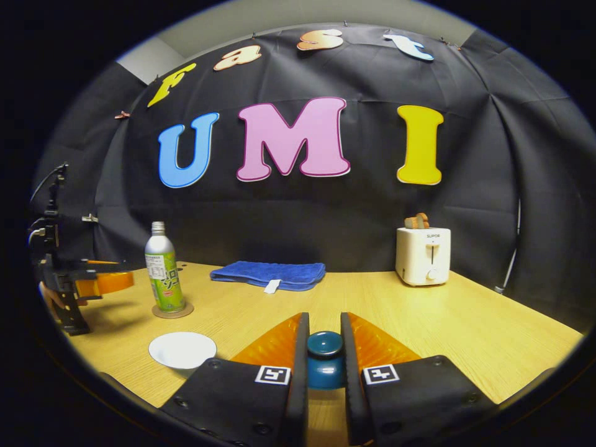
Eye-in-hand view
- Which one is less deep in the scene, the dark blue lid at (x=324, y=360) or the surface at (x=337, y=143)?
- The dark blue lid at (x=324, y=360) is closer.
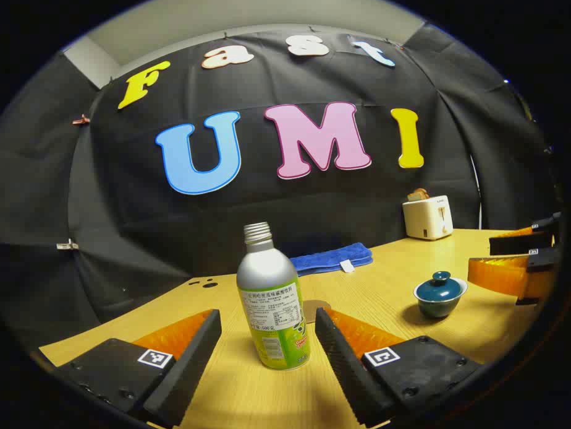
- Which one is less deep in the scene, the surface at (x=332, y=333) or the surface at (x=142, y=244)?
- The surface at (x=332, y=333) is closer.
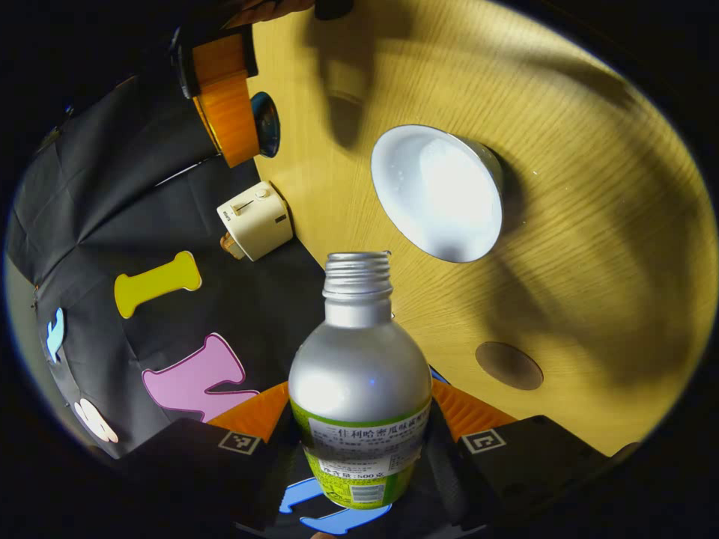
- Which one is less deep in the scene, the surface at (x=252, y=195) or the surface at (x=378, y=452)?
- The surface at (x=378, y=452) is closer.
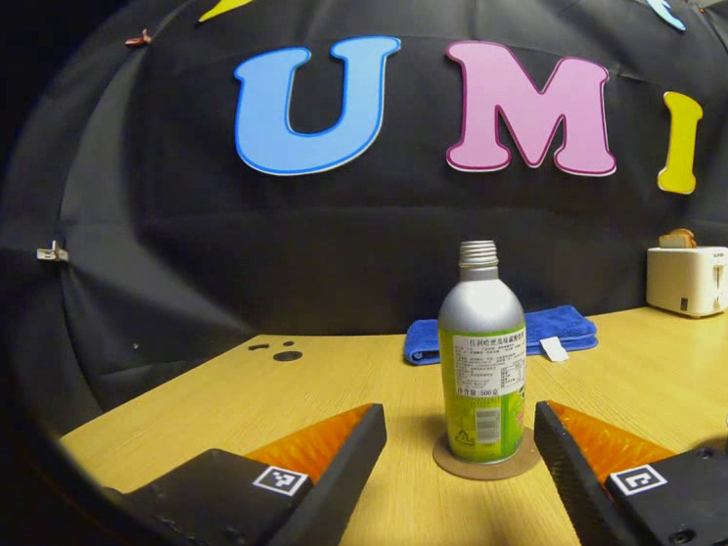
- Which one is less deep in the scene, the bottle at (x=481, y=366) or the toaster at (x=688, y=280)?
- The bottle is closer.
